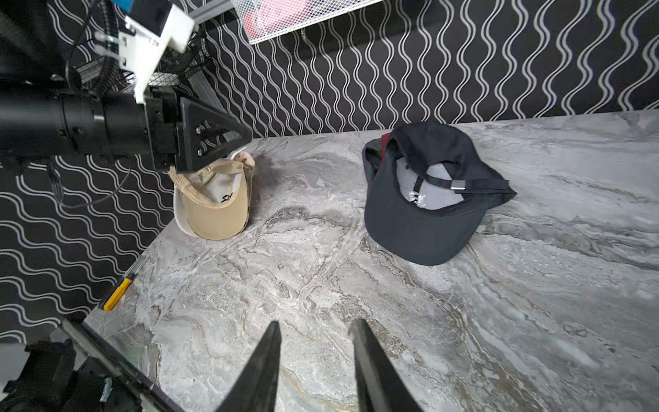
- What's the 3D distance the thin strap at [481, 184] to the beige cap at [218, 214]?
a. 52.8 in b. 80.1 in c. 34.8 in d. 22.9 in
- d. 22.9 in
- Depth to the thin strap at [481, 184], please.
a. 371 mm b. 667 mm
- a. 371 mm
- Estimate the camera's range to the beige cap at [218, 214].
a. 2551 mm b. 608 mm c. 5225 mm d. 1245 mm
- b. 608 mm
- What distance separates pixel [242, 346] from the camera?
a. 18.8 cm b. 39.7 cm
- b. 39.7 cm
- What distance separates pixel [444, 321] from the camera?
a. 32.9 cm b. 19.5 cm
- a. 32.9 cm
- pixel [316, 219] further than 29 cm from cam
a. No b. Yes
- b. Yes
